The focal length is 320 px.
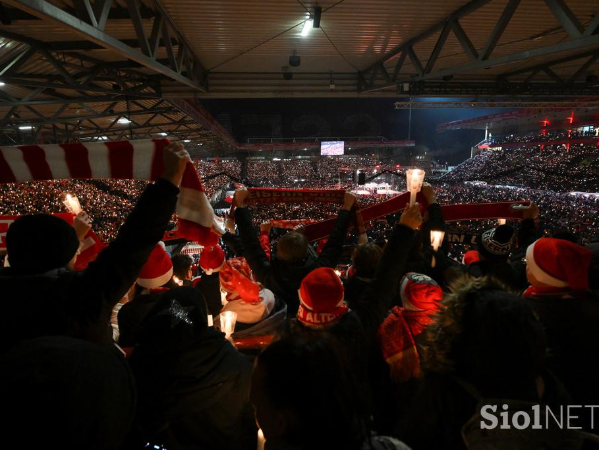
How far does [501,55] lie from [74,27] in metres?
6.97

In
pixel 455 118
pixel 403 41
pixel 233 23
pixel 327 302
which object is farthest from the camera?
pixel 455 118

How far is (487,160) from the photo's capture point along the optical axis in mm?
39513

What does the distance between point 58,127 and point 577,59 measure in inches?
655

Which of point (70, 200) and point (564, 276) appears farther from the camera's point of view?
point (70, 200)

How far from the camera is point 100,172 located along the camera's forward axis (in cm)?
229

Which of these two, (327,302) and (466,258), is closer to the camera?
(327,302)

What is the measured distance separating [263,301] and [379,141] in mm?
40680

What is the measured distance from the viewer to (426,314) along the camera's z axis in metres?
2.11

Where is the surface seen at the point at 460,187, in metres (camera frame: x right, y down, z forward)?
(13.83, -3.25, 28.14)

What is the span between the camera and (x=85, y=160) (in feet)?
7.36

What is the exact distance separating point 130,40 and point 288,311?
4.89 meters

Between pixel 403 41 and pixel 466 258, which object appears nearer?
pixel 466 258

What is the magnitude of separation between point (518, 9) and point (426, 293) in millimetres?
4840

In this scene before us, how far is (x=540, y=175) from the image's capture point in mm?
29588

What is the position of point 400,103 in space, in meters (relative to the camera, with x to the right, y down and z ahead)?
(3.20, -3.82, 10.29)

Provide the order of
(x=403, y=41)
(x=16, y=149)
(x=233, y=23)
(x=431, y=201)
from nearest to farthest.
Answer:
(x=16, y=149), (x=431, y=201), (x=233, y=23), (x=403, y=41)

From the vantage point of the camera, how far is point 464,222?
11190 mm

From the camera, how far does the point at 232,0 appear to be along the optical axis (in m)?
3.95

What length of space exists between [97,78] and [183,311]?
20.4 ft

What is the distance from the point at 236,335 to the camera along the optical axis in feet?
7.86

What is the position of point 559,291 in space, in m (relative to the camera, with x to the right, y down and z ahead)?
(1.52, 0.39, 1.93)

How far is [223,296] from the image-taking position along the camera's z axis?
329 centimetres
